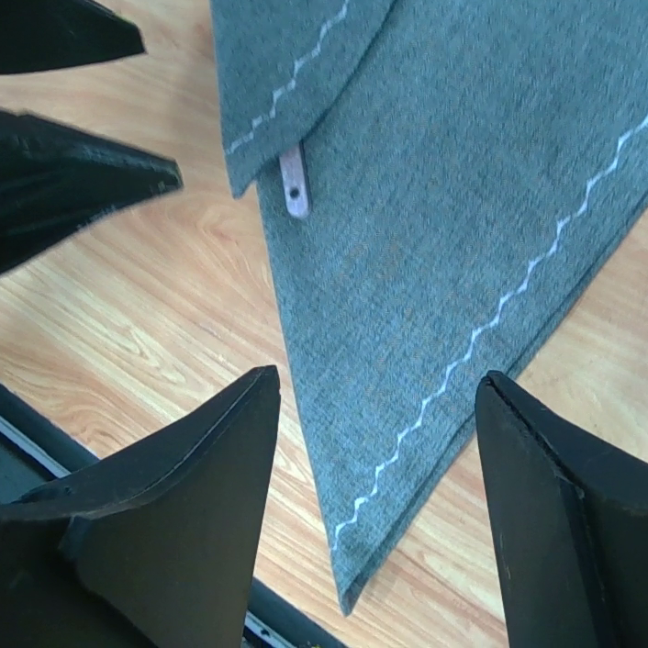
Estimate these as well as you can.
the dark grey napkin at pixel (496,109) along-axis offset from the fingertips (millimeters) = 171
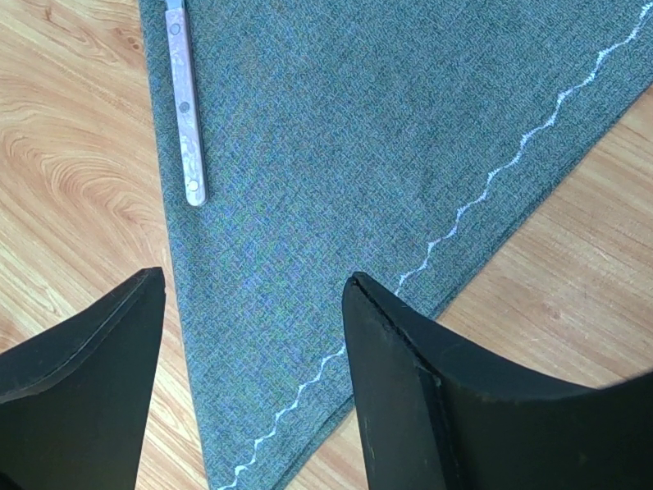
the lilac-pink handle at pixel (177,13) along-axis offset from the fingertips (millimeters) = 209
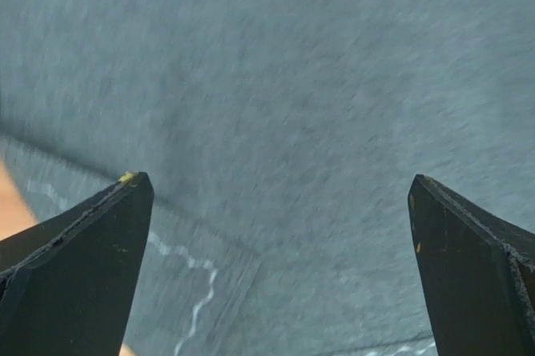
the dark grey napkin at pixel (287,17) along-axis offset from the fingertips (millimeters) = 186
